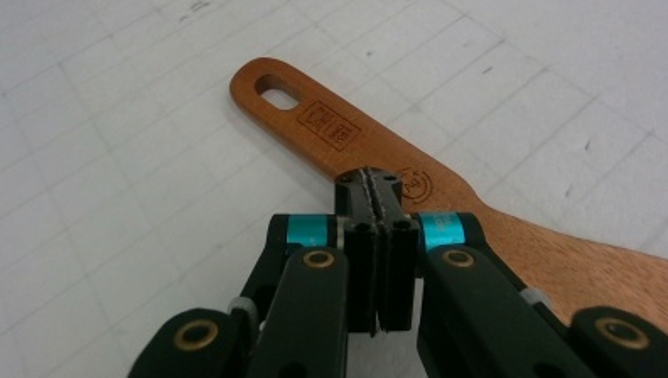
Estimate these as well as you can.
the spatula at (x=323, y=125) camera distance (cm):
12.4
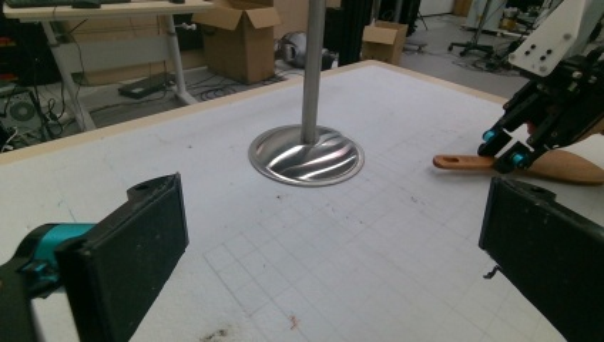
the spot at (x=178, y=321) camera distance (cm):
21.2
